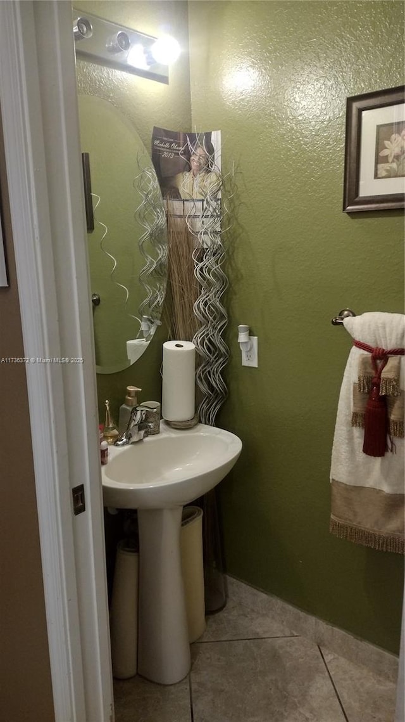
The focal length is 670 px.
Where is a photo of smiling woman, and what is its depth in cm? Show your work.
Location: (187, 164)
Opposite edges: (154, 128), (217, 196)
Apparent size = √((217 - 154)² + (196 - 128)²) = 93 px
Actual size ≈ 32.3 cm
Depth = focal length × actual size / apparent size = 670 × 32.3 / 93 = 232.7 cm
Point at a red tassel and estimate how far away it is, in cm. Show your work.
Location: (375, 424)
Opposite edges: (374, 456), (377, 382)
Apparent size = √((377 - 374)² + (456 - 382)²) = 74 px
Actual size ≈ 21.5 cm
Depth = focal length × actual size / apparent size = 670 × 21.5 / 74 = 194.7 cm
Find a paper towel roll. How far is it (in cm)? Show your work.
Location: (178, 380)
Opposite edges: (177, 420), (178, 341)
Apparent size = √((178 - 177)² + (420 - 341)²) = 79 px
Actual size ≈ 27.0 cm
Depth = focal length × actual size / apparent size = 670 × 27.0 / 79 = 229.0 cm
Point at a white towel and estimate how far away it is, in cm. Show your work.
Location: (358, 470)
Opposite edges: (367, 544), (369, 314)
Apparent size = √((369 - 367)² + (544 - 314)²) = 230 px
Actual size ≈ 69.7 cm
Depth = focal length × actual size / apparent size = 670 × 69.7 / 230 = 203.0 cm
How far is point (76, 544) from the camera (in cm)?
155.1
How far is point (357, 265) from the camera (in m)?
2.055
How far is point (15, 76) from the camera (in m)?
1.367
